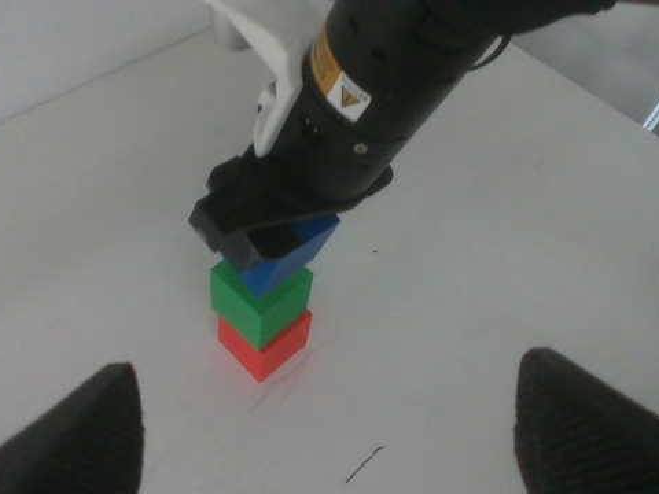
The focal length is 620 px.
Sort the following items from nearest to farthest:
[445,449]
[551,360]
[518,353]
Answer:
[551,360], [445,449], [518,353]

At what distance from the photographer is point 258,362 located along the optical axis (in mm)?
466

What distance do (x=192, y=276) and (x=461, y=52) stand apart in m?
0.376

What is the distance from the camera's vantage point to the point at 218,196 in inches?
11.94

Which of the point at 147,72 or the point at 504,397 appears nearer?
the point at 504,397

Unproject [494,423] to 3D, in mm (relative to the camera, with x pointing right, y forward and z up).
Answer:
(129, 488, -138)

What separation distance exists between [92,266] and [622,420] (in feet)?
1.722

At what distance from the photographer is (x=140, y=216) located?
0.591 metres

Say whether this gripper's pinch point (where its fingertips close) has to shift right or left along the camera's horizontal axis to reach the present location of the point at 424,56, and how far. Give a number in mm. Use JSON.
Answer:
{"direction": "right", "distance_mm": 33}

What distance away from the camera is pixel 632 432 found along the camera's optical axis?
0.275ft

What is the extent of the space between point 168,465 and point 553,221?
0.423 metres

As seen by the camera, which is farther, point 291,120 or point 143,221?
point 143,221

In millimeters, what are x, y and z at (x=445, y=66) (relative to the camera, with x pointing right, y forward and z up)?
(43, 234, 68)

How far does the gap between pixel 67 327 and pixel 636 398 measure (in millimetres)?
467

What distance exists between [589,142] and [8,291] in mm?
606

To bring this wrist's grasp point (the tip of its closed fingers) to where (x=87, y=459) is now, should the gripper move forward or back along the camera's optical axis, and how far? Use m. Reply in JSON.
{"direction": "back", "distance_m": 0.025}

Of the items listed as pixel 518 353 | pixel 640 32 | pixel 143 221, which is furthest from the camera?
pixel 640 32

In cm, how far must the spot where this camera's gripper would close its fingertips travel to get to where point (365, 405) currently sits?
38.2

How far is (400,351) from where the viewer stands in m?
0.519

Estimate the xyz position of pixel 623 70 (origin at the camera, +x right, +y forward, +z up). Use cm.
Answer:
(39.4, 84.4, 23.6)

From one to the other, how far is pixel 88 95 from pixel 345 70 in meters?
0.506

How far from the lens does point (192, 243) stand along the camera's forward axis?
575mm

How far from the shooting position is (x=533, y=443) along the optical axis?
111mm

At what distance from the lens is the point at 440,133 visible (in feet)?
2.268

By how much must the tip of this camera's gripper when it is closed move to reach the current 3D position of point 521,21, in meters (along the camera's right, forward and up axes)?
(0.059, 0.083, 0.102)

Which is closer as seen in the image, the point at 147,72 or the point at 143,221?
the point at 143,221

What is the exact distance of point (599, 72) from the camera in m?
0.868
